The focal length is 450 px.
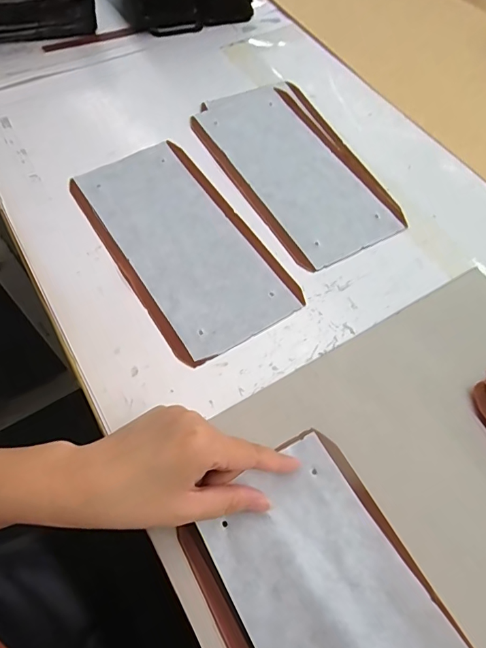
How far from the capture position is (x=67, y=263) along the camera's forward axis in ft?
1.356

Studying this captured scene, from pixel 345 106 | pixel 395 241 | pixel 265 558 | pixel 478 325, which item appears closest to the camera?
pixel 265 558

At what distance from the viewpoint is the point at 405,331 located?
39.1 cm

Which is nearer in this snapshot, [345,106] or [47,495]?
[47,495]

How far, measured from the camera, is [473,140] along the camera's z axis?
1.692 ft

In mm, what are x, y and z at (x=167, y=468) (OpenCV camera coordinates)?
(-45, 86, 267)

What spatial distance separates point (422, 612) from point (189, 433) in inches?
7.04

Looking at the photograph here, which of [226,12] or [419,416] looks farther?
[226,12]

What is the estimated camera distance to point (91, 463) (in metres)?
0.273

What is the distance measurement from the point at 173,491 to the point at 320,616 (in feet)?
0.383

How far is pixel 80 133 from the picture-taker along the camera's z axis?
501 millimetres

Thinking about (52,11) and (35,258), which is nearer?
(35,258)

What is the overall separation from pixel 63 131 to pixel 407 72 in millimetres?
433

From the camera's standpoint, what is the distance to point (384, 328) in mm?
393

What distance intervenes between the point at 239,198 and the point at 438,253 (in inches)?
8.08

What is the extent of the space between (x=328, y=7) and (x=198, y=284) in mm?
503

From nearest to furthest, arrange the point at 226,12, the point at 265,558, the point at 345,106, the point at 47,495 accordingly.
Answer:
the point at 47,495 → the point at 265,558 → the point at 345,106 → the point at 226,12

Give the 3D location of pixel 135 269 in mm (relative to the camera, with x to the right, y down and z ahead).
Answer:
(-98, -50, 411)

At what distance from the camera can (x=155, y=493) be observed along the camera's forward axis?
0.868 ft

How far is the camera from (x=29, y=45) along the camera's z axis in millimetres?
576

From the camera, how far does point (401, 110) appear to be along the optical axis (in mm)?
547

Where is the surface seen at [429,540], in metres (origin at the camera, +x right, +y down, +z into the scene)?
(0.131, 0.152, 0.314)

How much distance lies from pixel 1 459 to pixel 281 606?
0.201m
